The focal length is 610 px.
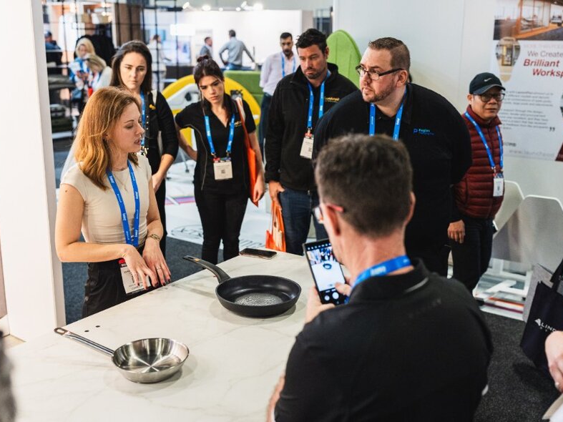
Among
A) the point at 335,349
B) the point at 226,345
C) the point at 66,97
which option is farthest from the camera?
the point at 66,97

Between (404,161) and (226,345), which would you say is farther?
(226,345)

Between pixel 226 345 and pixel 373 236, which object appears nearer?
pixel 373 236

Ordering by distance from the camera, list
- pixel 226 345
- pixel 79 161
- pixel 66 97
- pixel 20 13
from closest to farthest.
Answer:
pixel 226 345 → pixel 79 161 → pixel 20 13 → pixel 66 97

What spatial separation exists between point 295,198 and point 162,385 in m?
2.10

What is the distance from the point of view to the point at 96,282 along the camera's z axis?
90.4 inches

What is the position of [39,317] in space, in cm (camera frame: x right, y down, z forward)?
(-135, 59, 341)

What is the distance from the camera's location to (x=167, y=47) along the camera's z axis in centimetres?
1031

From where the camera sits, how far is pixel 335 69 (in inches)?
139

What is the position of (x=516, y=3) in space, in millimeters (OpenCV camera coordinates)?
(1650, -1456, 4228)

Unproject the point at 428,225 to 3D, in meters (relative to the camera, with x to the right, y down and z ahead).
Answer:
(0.61, 0.06, 2.52)

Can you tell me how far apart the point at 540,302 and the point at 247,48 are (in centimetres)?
736

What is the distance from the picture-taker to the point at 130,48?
11.2ft

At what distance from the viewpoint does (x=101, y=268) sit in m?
2.27

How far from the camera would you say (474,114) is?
3.51m

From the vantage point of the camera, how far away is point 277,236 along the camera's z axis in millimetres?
3616

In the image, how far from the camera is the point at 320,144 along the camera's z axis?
2734mm

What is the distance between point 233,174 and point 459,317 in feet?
8.61

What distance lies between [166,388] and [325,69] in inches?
92.5

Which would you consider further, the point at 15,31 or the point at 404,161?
the point at 15,31

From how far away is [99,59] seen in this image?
294 inches

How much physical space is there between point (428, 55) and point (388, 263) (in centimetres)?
387

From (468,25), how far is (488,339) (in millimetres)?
3780
